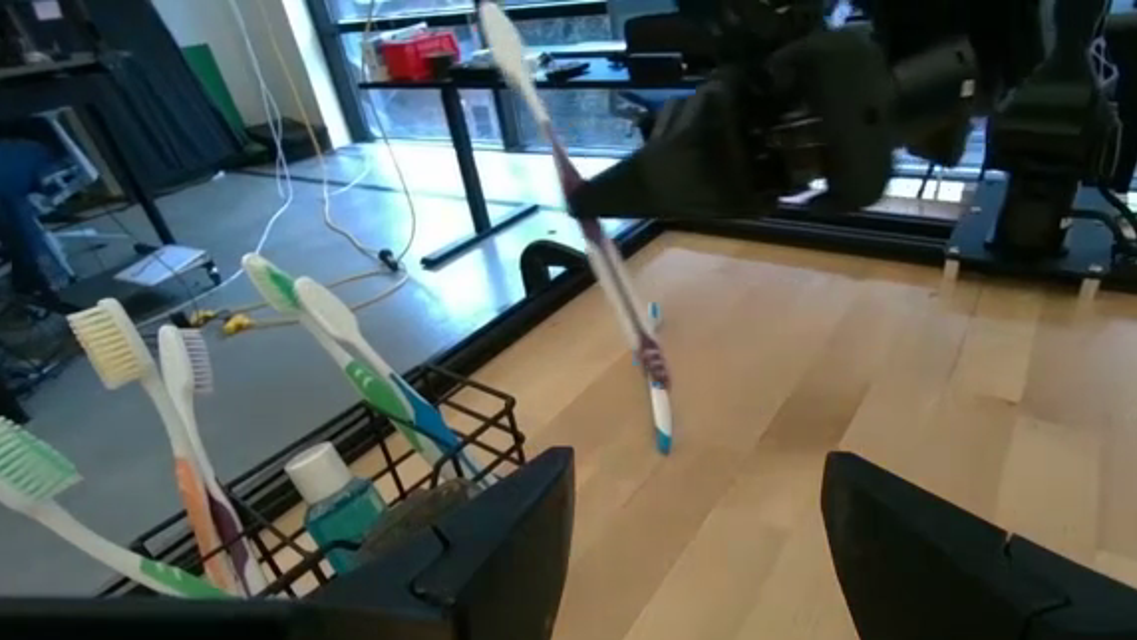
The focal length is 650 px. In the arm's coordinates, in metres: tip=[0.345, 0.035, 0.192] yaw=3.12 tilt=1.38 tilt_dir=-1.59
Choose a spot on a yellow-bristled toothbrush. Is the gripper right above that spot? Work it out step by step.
Yellow-bristled toothbrush: at (104, 328)
Spot straight below the gripper: below the image
Offset right in the image ~ -0.205 m
Offset up in the image ~ 0.120 m
Image right, in the arm's axes = (cos(yaw), sin(yaw)) = (cos(3.12), sin(3.12)) = (-1.000, 0.022)
Image up, in the arm's axes = (-sin(yaw), cos(yaw)) = (-0.022, -1.000)
Move = offset right * image right + offset up * image up = -0.205 * (-1.000, 0.022) + 0.120 * (-0.022, -1.000) = (0.202, -0.125) m
Goal = tip + move = (0.345, 0.035) + (0.202, -0.125) = (0.547, -0.090) m
Length of the move = sqrt(0.202**2 + (-0.125)**2) = 0.238 m
Lined up (within 0.02 m)? 0.238 >= 0.02, so no
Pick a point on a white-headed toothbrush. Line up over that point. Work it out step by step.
White-headed toothbrush: at (38, 474)
Spot straight below the gripper: below the image
Offset right in the image ~ -0.201 m
Offset up in the image ~ 0.069 m
Image right, in the arm's axes = (cos(yaw), sin(yaw)) = (cos(3.12), sin(3.12)) = (-1.000, 0.022)
Image up, in the arm's axes = (-sin(yaw), cos(yaw)) = (-0.022, -1.000)
Move = offset right * image right + offset up * image up = -0.201 * (-1.000, 0.022) + 0.069 * (-0.022, -1.000) = (0.199, -0.073) m
Goal = tip + move = (0.345, 0.035) + (0.199, -0.073) = (0.544, -0.038) m
Length of the move = sqrt(0.199**2 + (-0.073)**2) = 0.212 m
Lined up already (within 0.02 m)? 0.212 >= 0.02, so no
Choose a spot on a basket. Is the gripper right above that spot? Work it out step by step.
Basket: at (356, 444)
Spot straight below the gripper: below the image
Offset right in the image ~ -0.218 m
Offset up in the image ~ 0.271 m
Image right, in the arm's axes = (cos(yaw), sin(yaw)) = (cos(3.12), sin(3.12)) = (-1.000, 0.022)
Image up, in the arm's axes = (-sin(yaw), cos(yaw)) = (-0.022, -1.000)
Move = offset right * image right + offset up * image up = -0.218 * (-1.000, 0.022) + 0.271 * (-0.022, -1.000) = (0.212, -0.276) m
Goal = tip + move = (0.345, 0.035) + (0.212, -0.276) = (0.557, -0.241) m
Length of the move = sqrt(0.212**2 + (-0.276)**2) = 0.348 m
Lined up (within 0.02 m)? 0.348 >= 0.02, so no
